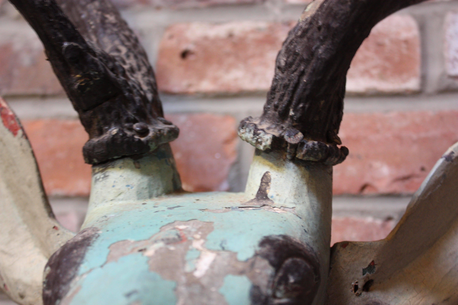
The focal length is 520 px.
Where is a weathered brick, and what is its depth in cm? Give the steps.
Pixel: (258, 53)
Edges: (158, 57), (418, 57)
Apparent size = 418 - 158 = 260 px
Real size ≈ 20.3 cm
Depth = focal length × real size / apparent size = 520 × 20.3 / 260 = 40.6 cm
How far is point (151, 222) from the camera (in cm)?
24.5
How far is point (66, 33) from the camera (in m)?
0.251
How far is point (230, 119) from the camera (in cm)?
40.8
